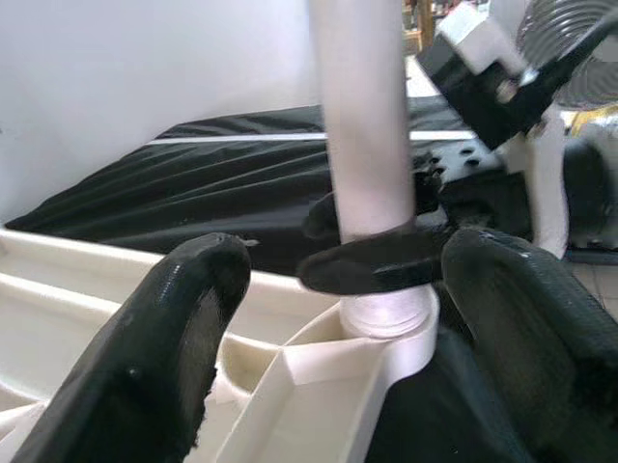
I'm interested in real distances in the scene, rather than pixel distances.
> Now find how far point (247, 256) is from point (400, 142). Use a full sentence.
In the real scene, point (400, 142) and point (247, 256) are separated by 9.8 centimeters, point to point.
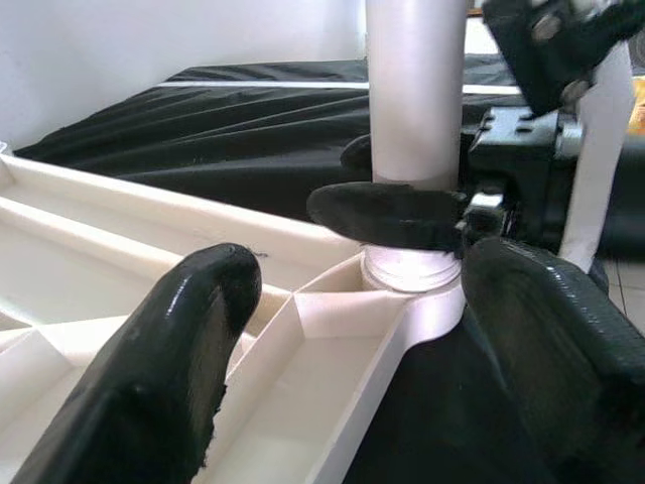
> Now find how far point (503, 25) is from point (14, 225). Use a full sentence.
In the real scene, point (14, 225) and point (503, 25) are separated by 43.0 centimeters, point to point.
